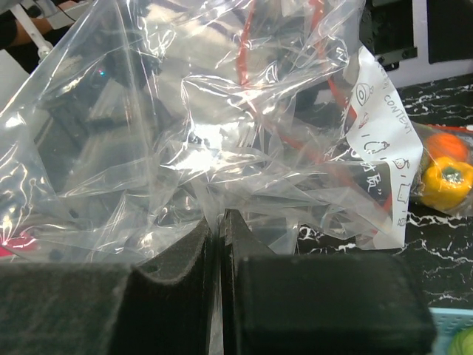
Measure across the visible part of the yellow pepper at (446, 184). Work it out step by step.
Physical size ~ 8.5 cm
Endpoints: (438, 210), (454, 160)
Size in the image = sqrt((454 - 438)**2 + (210 - 160)**2) = 52 px
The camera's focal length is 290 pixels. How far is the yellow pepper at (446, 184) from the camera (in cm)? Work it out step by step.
Depth = focal length * physical size / size in the image = 290 * 8.5 / 52 = 47.4 cm
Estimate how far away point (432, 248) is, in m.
0.463
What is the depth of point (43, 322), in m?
0.029
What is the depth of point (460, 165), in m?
0.462
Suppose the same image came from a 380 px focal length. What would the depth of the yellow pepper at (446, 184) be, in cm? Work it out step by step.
Depth = focal length * physical size / size in the image = 380 * 8.5 / 52 = 62.1 cm
